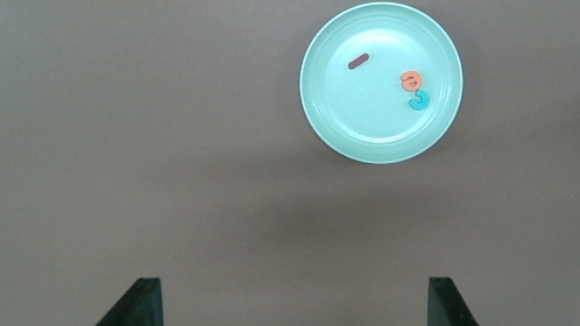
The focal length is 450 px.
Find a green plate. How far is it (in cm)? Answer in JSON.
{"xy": [361, 111], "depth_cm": 57.2}
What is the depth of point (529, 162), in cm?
58.2
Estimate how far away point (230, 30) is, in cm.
57.0
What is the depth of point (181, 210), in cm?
60.7
